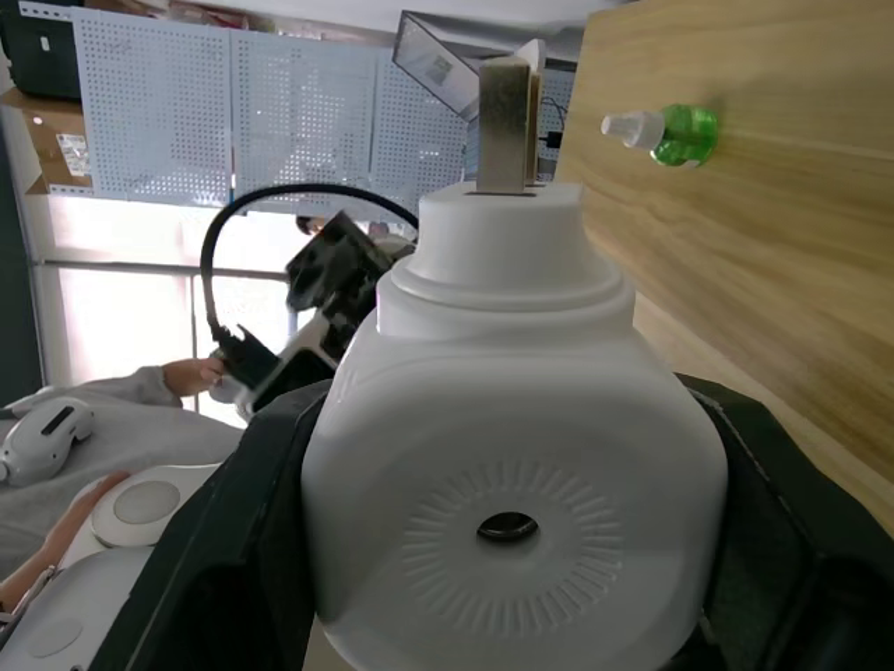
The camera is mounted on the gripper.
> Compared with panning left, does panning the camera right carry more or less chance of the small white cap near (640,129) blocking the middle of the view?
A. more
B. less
A
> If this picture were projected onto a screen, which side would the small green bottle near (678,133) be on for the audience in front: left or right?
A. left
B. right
B
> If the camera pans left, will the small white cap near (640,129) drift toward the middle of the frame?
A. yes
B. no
B
